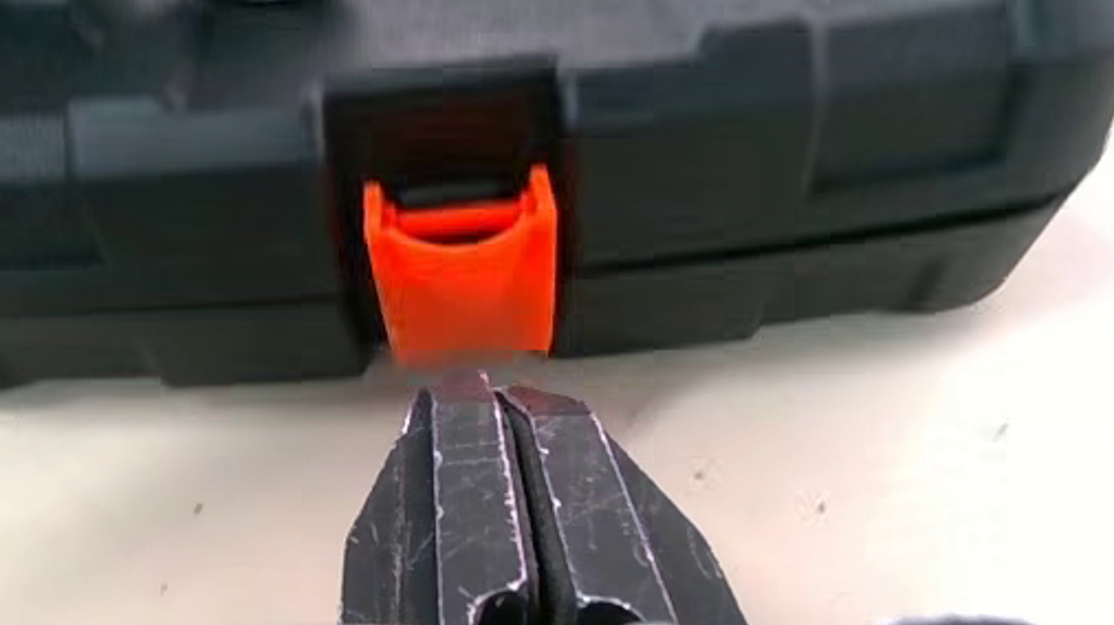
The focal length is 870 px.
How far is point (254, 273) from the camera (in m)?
0.140
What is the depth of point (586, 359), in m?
0.166
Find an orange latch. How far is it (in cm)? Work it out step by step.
Location: (465, 273)
Edge pixels: (375, 275), (555, 257)
Apparent size = sqrt((555 - 375)**2 + (275 - 257)**2) = 181 px
Actual size ~ 2.8 cm
Depth = focal length * actual size / apparent size = 870 * 2.8 / 181 = 13.5 cm
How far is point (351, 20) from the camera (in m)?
0.142
